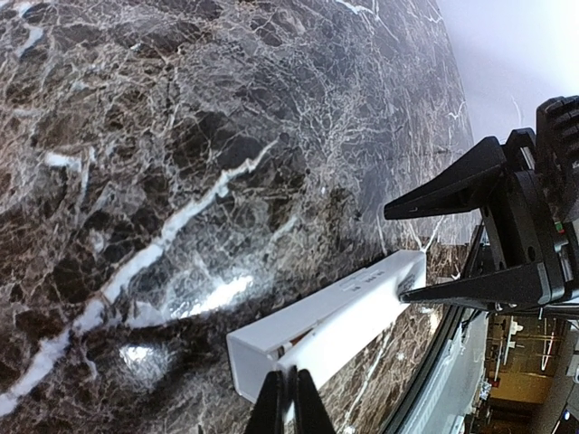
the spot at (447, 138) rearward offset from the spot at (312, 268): 8 inches
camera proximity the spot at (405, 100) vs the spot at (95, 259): the spot at (95, 259)
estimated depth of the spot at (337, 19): 7 inches
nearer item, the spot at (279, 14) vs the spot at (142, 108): the spot at (142, 108)
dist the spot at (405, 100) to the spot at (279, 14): 6 inches
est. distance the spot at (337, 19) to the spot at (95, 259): 8 inches
